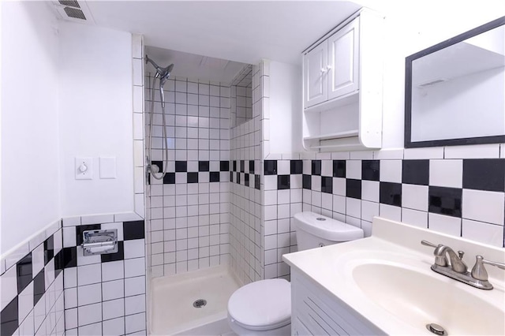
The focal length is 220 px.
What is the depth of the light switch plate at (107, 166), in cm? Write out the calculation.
Edge pixels: (107, 156), (107, 178)
Real size ≈ 12.6 cm
Apparent size = 178 − 156 = 22 px
Distance = focal length × real size / apparent size = 220 × 12.6 / 22 = 126.0 cm
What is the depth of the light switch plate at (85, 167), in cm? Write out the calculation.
Edge pixels: (84, 157), (84, 179)
Real size ≈ 12.2 cm
Apparent size = 179 − 157 = 22 px
Distance = focal length × real size / apparent size = 220 × 12.2 / 22 = 122.0 cm
